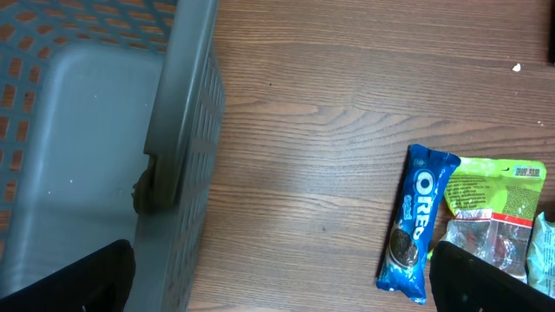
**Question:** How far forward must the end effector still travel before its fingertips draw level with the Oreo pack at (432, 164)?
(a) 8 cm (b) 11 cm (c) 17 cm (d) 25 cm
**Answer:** d

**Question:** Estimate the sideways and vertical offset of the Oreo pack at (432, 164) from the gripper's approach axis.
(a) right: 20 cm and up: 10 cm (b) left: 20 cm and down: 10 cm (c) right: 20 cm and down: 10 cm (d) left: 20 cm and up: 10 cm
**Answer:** c

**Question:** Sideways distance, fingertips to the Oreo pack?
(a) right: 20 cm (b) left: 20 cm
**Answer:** a

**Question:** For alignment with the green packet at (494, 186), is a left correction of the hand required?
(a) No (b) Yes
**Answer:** a

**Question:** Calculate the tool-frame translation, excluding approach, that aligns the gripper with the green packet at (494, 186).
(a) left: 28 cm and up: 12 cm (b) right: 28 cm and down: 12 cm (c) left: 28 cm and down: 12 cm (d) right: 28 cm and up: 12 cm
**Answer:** b

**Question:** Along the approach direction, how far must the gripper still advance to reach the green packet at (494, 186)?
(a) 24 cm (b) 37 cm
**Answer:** a

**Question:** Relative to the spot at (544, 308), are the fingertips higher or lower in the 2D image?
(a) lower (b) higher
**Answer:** b

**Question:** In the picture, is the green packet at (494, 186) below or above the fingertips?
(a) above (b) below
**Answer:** a

